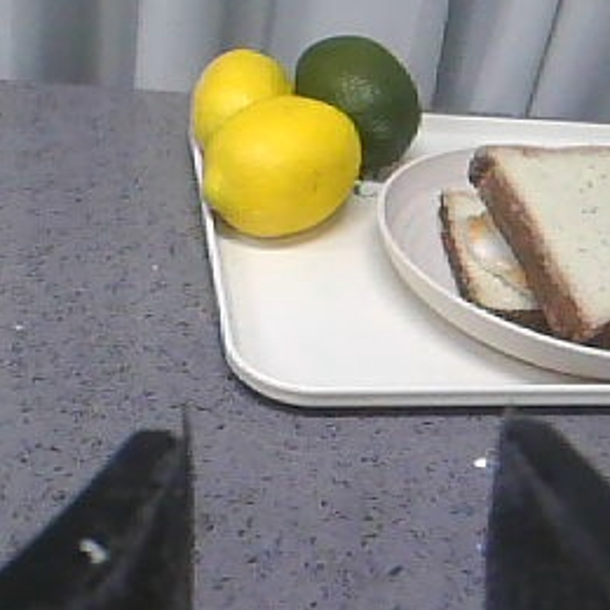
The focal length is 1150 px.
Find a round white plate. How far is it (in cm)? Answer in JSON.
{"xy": [411, 193], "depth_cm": 58.7}
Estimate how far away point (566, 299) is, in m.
0.454
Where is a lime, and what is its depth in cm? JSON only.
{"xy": [348, 71], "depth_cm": 58.8}
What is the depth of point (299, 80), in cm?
60.0
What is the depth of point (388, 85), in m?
0.588
